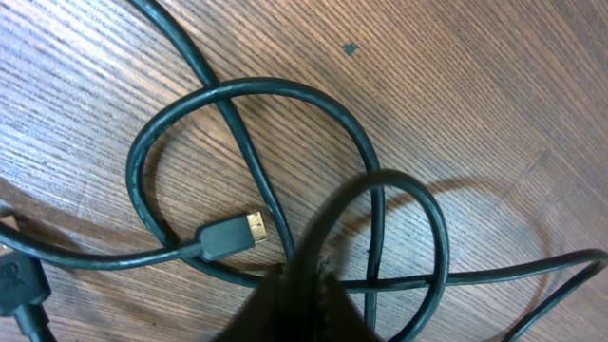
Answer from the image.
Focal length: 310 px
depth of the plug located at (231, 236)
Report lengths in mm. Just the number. 124
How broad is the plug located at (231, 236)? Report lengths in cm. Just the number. 1.5
